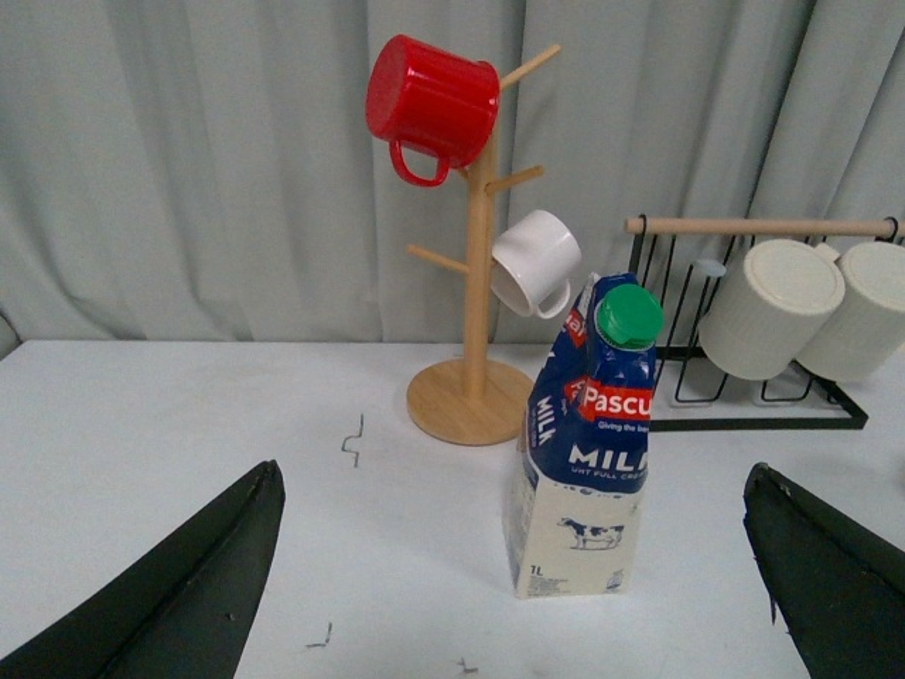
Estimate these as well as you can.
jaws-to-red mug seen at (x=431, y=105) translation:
0.021 meters left, 0.024 meters up, 0.309 meters forward
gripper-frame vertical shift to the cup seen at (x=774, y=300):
0.107 meters down
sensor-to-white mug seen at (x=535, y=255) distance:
0.465 meters
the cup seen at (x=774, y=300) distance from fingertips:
0.392 meters
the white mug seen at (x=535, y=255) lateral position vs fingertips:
0.060 meters right
